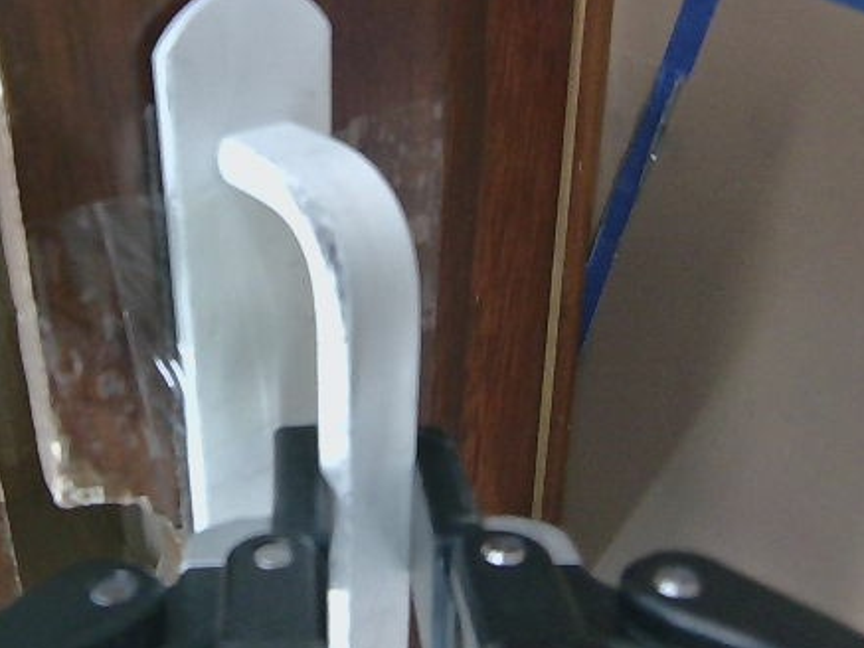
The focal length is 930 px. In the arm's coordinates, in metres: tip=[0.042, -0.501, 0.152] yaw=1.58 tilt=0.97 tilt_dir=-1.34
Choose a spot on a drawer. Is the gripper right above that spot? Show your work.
Drawer: at (443, 12)
Going straight down, the gripper lands at: (830, 261)
Gap right in the image ≈ -0.046 m
Gap up in the image ≈ 0.067 m
Image right, in the arm's axes = (cos(yaw), sin(yaw)) = (cos(1.58), sin(1.58)) = (-0.009, 1.000)
Image up, in the arm's axes = (-sin(yaw), cos(yaw)) = (-1.000, -0.009)
Move = gap right * image right + gap up * image up = -0.046 * (-0.009, 1.000) + 0.067 * (-1.000, -0.009) = (-0.067, -0.047) m
Target = tip + move = (0.042, -0.501) + (-0.067, -0.047) = (-0.025, -0.548) m
Distance to move = sqrt((-0.067)^2 + (-0.047)^2) = 0.082 m
Lined up (within 0.02 m)? 0.082 >= 0.02, so no
